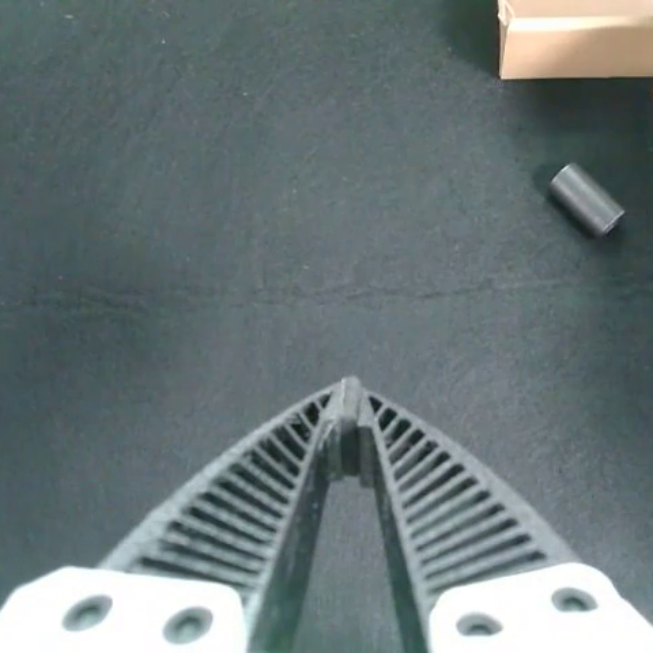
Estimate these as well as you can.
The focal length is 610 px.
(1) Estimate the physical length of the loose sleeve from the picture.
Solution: 3.4 cm.
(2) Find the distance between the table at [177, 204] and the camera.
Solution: 30.9 cm.
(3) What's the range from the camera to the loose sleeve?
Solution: 27.5 cm.
